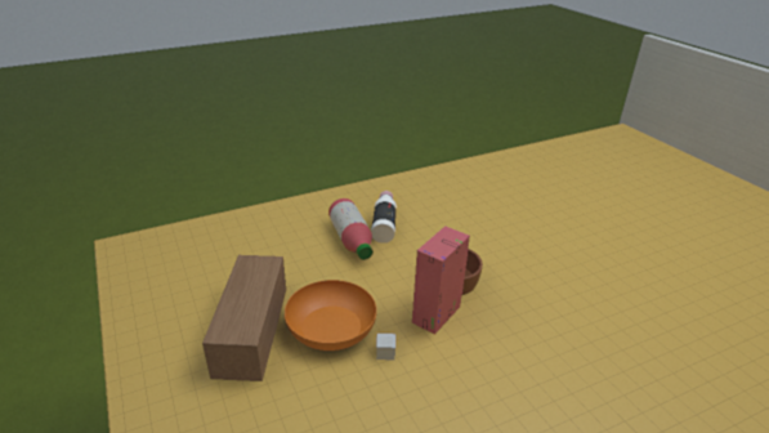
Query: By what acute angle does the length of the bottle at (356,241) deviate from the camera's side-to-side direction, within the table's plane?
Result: 70°
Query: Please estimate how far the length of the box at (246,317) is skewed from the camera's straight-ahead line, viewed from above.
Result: 0°
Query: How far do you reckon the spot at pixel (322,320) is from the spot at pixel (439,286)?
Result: 21.2 centimeters
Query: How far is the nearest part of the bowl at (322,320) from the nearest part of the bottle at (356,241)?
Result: 9.1 centimeters
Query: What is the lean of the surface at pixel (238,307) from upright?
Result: 90°
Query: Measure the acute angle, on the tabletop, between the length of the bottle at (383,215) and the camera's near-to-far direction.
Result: 2°
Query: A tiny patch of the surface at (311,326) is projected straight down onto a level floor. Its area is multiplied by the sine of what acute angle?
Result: 90°
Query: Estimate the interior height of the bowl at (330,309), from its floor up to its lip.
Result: 3.7 centimeters
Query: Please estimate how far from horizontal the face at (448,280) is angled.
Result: 90°
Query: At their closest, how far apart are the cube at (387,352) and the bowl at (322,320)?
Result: 1.2 centimeters
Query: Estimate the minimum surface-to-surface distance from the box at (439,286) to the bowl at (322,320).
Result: 6.0 centimeters
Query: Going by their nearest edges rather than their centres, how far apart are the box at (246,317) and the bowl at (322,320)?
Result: 1.6 centimeters
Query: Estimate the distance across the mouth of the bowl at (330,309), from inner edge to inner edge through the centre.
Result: 14.7 centimeters
